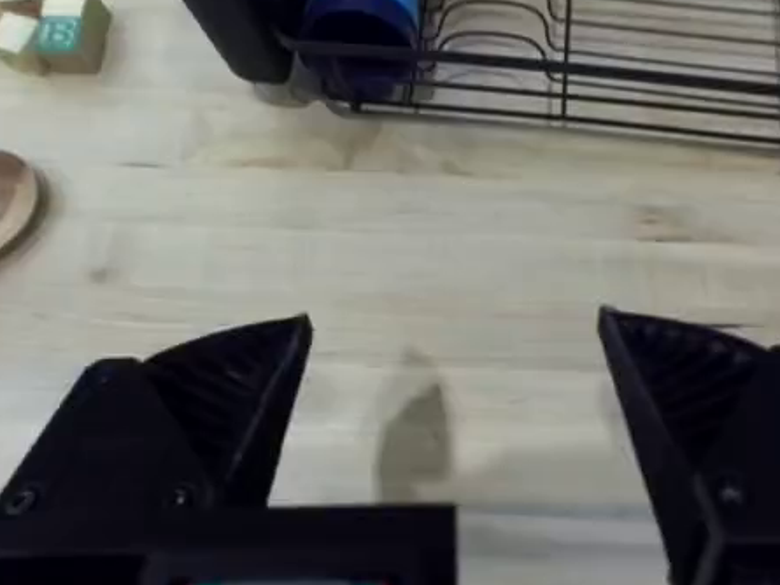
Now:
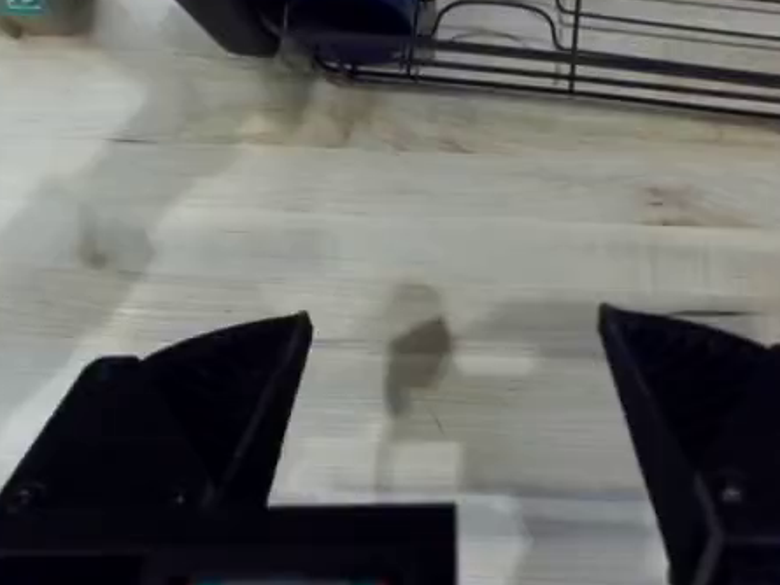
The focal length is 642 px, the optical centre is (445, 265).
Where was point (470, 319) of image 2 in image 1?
[471, 333]
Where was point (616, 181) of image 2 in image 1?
[610, 200]
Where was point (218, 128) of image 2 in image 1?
[228, 154]
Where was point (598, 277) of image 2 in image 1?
[598, 290]
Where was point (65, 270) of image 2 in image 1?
[68, 286]
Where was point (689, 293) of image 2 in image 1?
[689, 306]
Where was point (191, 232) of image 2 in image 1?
[196, 249]
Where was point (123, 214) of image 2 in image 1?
[130, 233]
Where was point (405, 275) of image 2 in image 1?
[406, 290]
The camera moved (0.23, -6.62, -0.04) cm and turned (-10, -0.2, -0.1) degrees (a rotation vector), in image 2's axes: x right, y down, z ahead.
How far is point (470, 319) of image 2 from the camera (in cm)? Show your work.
Same point in image 1: (471, 333)
Lens distortion: small
Corrected for the turn = (471, 333) rotated by (10, 0.2, 0.1) degrees = (473, 221)
Shift in y = 221 - 319 = -98 px
Pixels from centre = 221 - 265 = -44 px
Depth = (focal length * move down - pixels from centre * move ahead) / shift = (642 * (-6.62) - (-44) * (-0.04)) / (-98) = (-4250.04 - 1.76) / (-98) = -4251.8 / (-98) = 43.4 cm
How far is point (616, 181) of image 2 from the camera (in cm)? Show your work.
Same point in image 1: (610, 200)
Lens distortion: small
Corrected for the turn = (610, 200) rotated by (10, 0.2, 0.1) degrees = (618, 84)
Shift in y = 84 - 181 = -97 px
Pixels from centre = 84 - 265 = -181 px
Depth = (focal length * move down - pixels from centre * move ahead) / shift = (642 * (-6.62) - (-181) * (-0.04)) / (-97) = (-4250.04 - 7.24) / (-97) = -4257.28 / (-97) = 43.9 cm
